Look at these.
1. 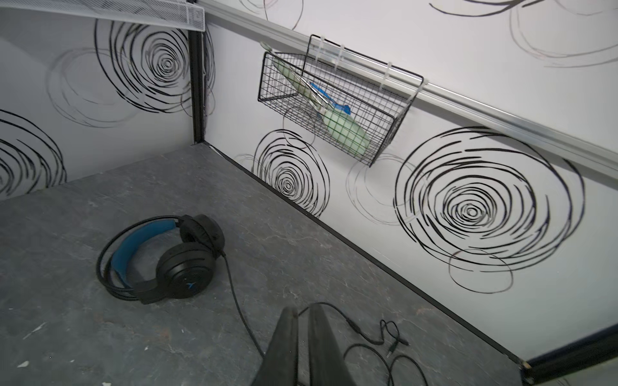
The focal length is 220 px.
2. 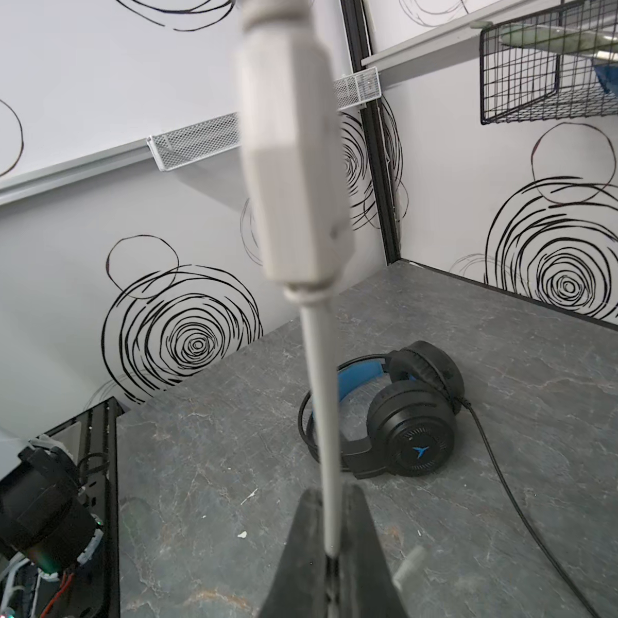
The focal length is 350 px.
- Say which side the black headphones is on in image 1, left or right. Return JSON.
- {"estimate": "left"}
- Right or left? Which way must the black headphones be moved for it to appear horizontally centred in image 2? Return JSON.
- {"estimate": "left"}
